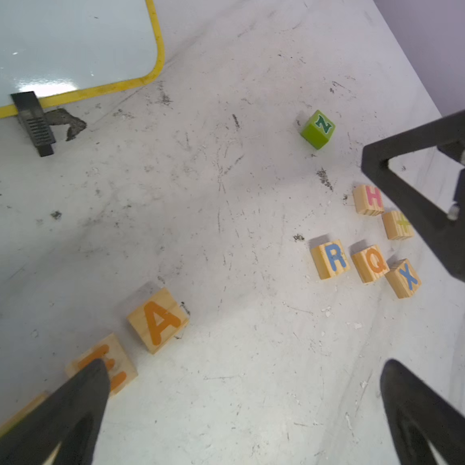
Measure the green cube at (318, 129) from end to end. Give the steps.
True span ≈ 3.4 cm
Edge pixels: (307, 141), (328, 119)
Span in pixels = √((328 − 307)² + (141 − 119)²) = 30 px
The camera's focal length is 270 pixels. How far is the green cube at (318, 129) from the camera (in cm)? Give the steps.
Distance from the camera = focal length × true span / span in pixels = 270 × 3.4 / 30 = 30.6 cm
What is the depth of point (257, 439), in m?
0.198
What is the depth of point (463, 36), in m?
0.482
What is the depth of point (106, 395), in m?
0.095
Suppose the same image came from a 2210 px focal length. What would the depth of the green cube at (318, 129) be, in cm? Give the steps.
Distance from the camera = focal length × true span / span in pixels = 2210 × 3.4 / 30 = 250.5 cm
